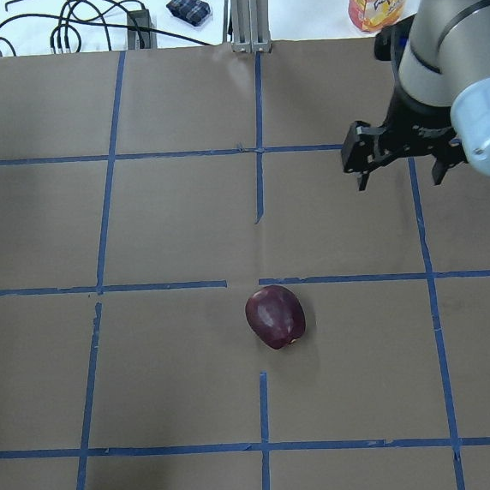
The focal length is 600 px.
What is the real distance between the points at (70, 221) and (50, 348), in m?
0.21
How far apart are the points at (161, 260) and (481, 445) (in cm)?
51.6
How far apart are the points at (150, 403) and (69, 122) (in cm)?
52.6
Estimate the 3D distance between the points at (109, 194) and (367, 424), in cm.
53.4
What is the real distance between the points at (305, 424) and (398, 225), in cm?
33.5
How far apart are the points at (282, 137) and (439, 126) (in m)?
0.44
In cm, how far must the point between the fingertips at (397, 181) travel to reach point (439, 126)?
15.1
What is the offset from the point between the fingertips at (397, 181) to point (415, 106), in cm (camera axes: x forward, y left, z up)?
-15.3, 2.1, 4.4
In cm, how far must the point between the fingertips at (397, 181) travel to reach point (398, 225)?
18.7
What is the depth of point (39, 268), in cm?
91.3
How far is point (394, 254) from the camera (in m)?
0.89
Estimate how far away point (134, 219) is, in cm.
94.4
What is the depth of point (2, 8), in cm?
127.4
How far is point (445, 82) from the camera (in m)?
0.46
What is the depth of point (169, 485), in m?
0.77
